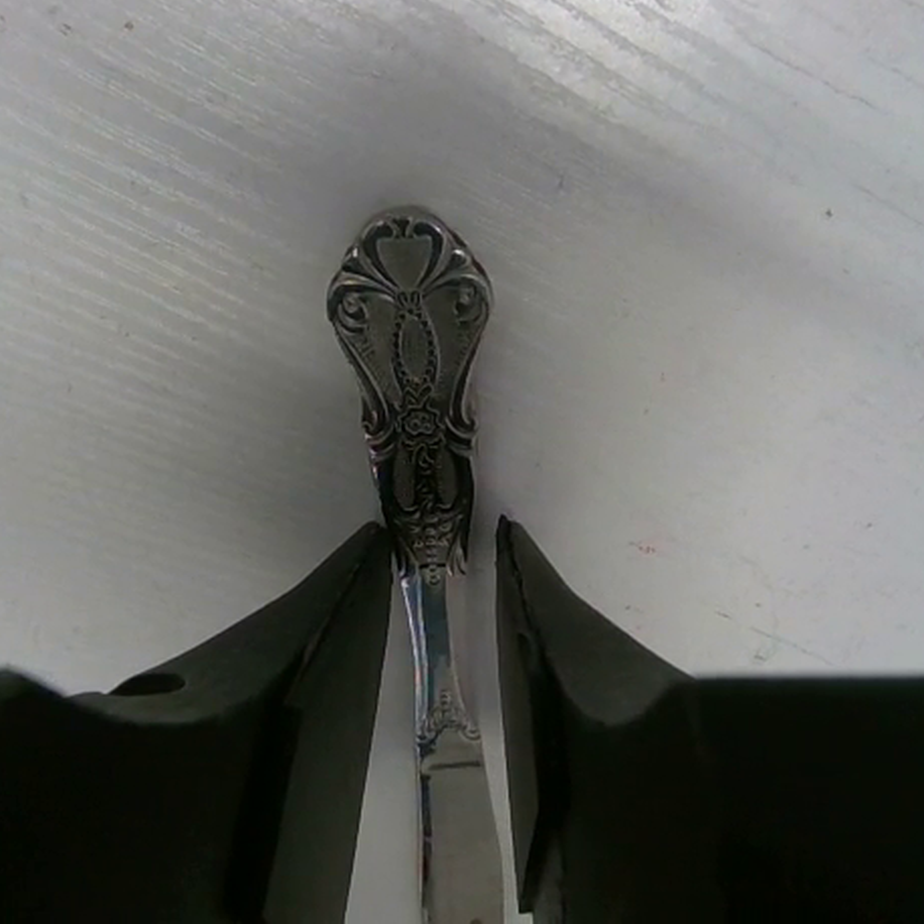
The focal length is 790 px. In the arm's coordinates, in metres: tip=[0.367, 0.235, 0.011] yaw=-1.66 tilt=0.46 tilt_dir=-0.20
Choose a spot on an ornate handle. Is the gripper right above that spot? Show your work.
Ornate handle: at (412, 339)
Spot straight below the gripper: (441, 539)
Offset right in the image ≈ -0.005 m
Offset up in the image ≈ 0.042 m
Image right, in the arm's axes = (cos(yaw), sin(yaw)) = (cos(-1.66), sin(-1.66)) = (-0.089, -0.996)
Image up, in the arm's axes = (-sin(yaw), cos(yaw)) = (0.996, -0.089)
Move = offset right * image right + offset up * image up = -0.005 * (-0.089, -0.996) + 0.042 * (0.996, -0.089) = (0.042, 0.001) m
New position = tip + move = (0.367, 0.235) + (0.042, 0.001) = (0.409, 0.236) m
Length of the move = sqrt(0.042^2 + 0.001^2) = 0.042 m
Lined up (within 0.02 m)? 0.042 >= 0.02, so no
